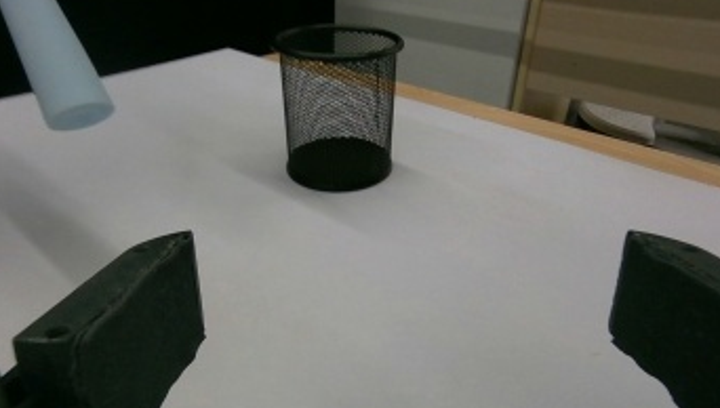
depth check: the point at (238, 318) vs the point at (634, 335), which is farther The point at (238, 318) is the farther one.
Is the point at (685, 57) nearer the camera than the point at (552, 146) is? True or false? false
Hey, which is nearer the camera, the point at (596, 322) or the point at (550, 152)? The point at (596, 322), it seems.
